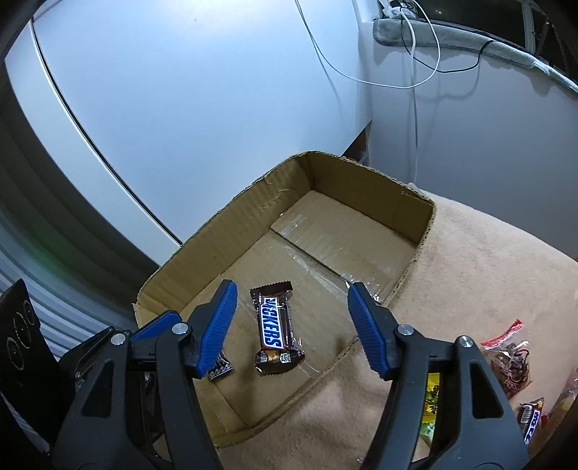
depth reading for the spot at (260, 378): 162 mm.
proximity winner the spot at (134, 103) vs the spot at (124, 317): The spot at (134, 103).
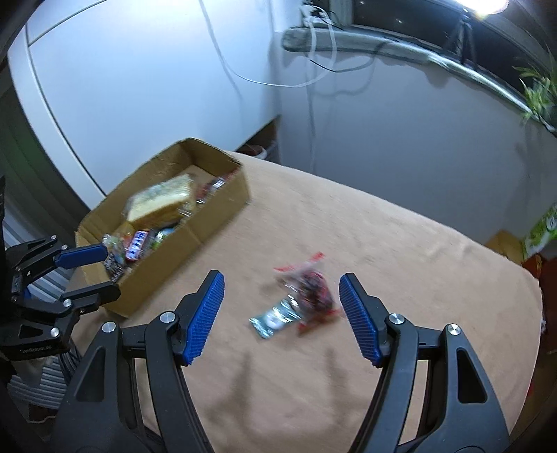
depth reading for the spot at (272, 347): 192 mm.
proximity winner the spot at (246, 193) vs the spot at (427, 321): The spot at (427, 321).
